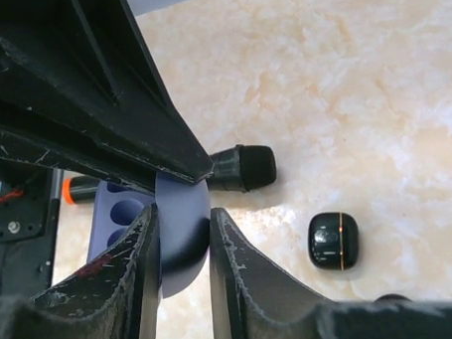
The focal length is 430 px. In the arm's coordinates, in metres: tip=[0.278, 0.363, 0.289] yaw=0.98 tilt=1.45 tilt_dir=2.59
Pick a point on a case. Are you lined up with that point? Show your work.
Case: pixel (182, 240)
Going straight down, the gripper lands at: (186, 217)
Offset right in the picture ≈ 0.000 m
Offset up in the picture ≈ -0.011 m
Picture right, in the arm's axes = (cos(yaw), sin(yaw)) = (cos(0.98), sin(0.98)) = (0.557, 0.830)
Picture up, in the arm's axes = (-sin(yaw), cos(yaw)) = (-0.830, 0.557)
Move = offset right * picture right + offset up * picture up = 0.000 * (0.557, 0.830) + (-0.011) * (-0.830, 0.557) = (0.009, -0.006) m
Goal = tip + move = (0.278, 0.363) + (0.009, -0.006) = (0.287, 0.357) m
Distance to move = sqrt(0.009^2 + (-0.006)^2) = 0.011 m
Lined up (within 0.02 m)? 0.011 < 0.02, so yes
